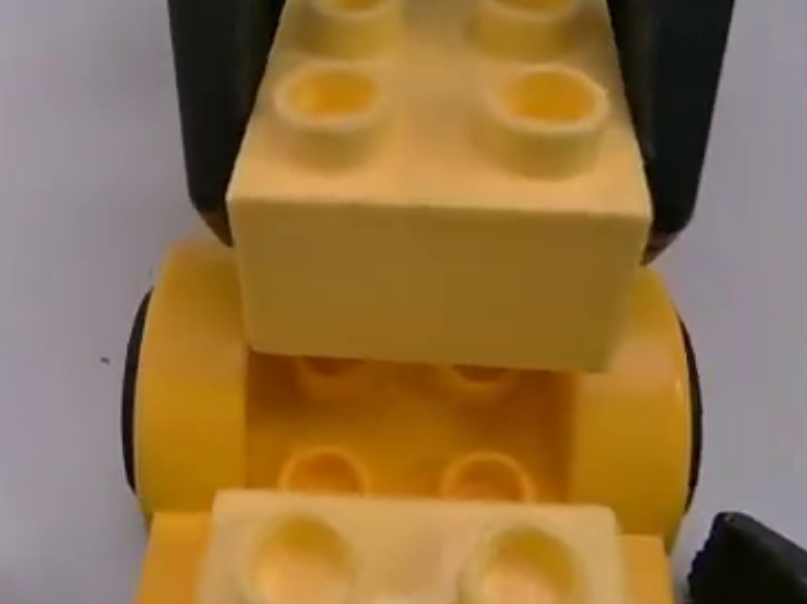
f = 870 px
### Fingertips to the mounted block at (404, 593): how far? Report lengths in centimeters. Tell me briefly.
3.2 centimetres.

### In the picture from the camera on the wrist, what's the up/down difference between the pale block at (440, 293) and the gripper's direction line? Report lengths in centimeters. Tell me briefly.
Looks like 3.6 centimetres up.

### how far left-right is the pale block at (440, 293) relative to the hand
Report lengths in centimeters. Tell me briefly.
0.9 centimetres to the right or so.

